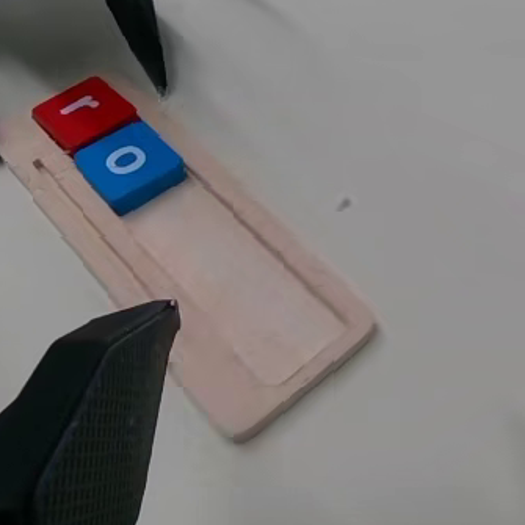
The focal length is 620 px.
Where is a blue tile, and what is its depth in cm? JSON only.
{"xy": [130, 166], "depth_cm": 22.6}
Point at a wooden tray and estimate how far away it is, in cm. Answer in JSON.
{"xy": [273, 320], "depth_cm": 19.9}
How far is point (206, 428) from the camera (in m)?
0.174
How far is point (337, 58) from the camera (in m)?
0.270
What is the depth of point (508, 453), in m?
0.173
